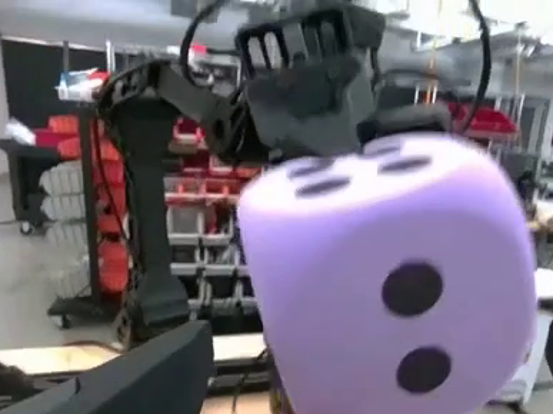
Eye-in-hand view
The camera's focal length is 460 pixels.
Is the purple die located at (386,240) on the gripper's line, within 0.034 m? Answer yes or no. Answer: Yes.
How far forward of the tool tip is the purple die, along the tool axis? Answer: 0.012 m.
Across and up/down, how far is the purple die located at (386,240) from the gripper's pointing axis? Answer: Right by 0.002 m, then up by 0.020 m.
